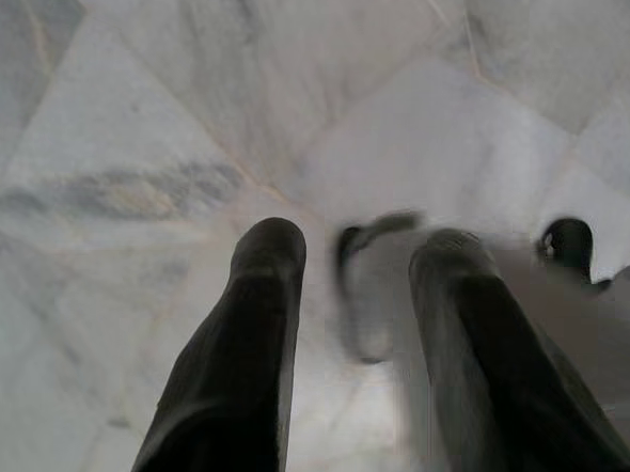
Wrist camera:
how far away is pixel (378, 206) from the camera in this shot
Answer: 62.3 centimeters.
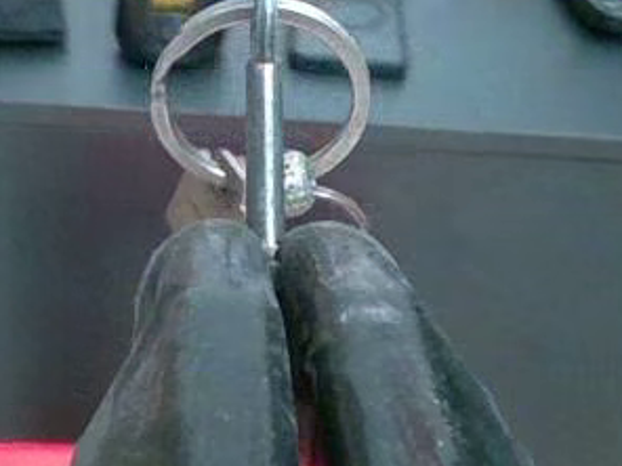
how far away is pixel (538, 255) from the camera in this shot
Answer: 56.4 centimeters.
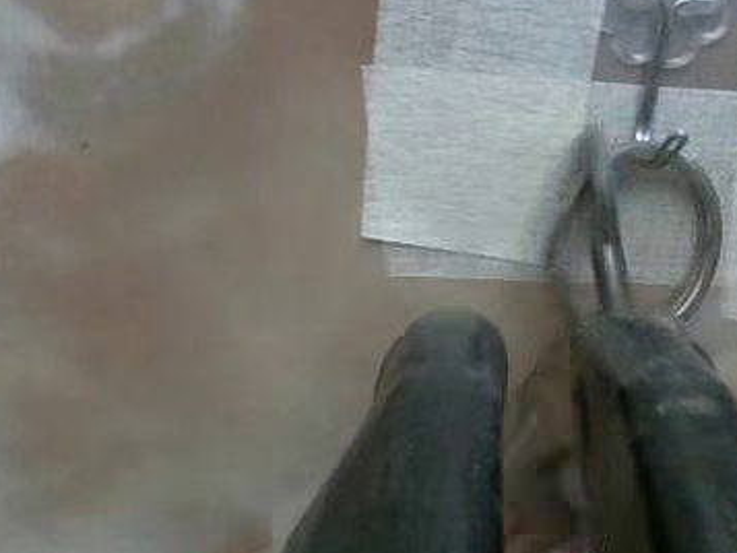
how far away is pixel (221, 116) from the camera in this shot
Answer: 12.7 centimeters.
